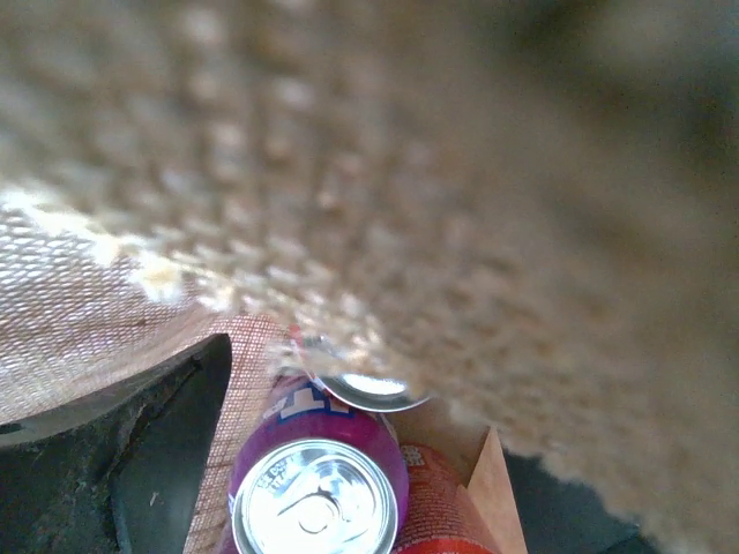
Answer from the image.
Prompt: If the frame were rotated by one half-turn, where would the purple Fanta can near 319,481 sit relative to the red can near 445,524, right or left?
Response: right

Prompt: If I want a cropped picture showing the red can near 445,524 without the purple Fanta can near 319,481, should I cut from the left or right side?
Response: left

